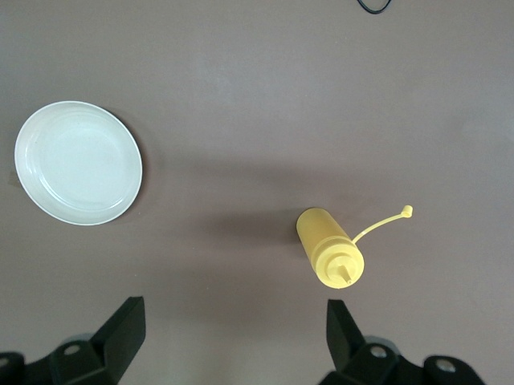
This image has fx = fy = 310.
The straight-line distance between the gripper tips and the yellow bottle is 24.6 centimeters.
